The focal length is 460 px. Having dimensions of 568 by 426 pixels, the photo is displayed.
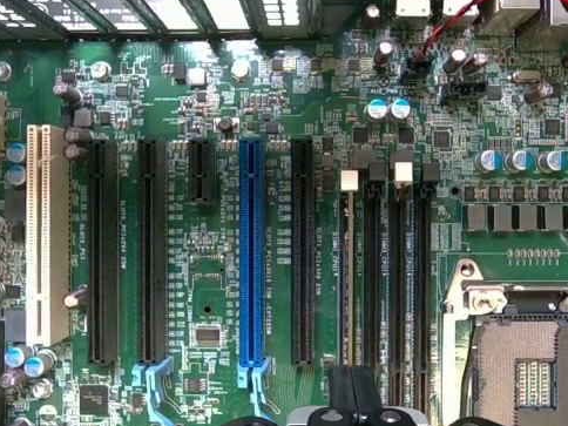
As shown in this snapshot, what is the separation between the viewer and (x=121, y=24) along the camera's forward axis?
185 millimetres

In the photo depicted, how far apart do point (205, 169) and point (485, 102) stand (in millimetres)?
119

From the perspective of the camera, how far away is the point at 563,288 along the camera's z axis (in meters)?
0.182

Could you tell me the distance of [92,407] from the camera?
0.653 ft

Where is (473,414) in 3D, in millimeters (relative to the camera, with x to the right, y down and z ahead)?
(79, 84, 187)

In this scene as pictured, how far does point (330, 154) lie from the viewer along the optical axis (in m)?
0.192

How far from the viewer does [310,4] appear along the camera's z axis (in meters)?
0.161

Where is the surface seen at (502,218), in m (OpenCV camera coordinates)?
(0.088, 0.002, 0.181)

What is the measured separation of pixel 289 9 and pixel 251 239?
8.8cm

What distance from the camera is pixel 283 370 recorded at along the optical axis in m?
0.195

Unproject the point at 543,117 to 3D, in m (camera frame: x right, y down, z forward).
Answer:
(0.109, -0.040, 0.186)

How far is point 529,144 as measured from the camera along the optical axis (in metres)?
0.186

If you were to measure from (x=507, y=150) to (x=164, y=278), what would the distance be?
6.00 inches

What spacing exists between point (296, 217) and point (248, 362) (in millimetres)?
60

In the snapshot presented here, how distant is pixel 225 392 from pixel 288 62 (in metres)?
0.141

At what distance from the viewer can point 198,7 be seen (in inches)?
6.52

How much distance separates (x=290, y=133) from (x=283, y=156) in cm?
1.0

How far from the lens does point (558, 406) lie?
7.28 inches
